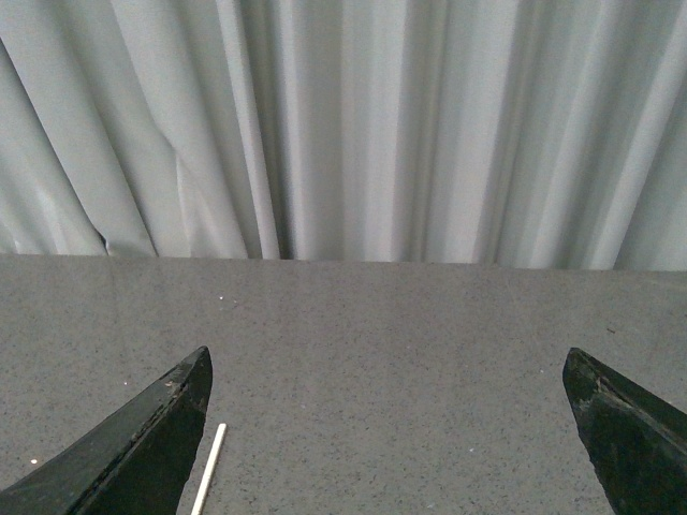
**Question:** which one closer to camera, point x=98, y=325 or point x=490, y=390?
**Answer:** point x=490, y=390

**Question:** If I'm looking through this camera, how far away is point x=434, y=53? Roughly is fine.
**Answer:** 57 centimeters

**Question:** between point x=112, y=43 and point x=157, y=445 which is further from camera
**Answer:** point x=112, y=43

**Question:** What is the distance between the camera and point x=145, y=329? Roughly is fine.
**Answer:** 55 centimeters

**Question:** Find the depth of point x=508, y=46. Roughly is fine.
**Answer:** 53 centimeters

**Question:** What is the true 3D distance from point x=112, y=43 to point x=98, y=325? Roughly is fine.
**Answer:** 37 centimeters

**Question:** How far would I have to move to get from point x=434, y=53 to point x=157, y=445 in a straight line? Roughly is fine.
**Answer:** 61 centimeters

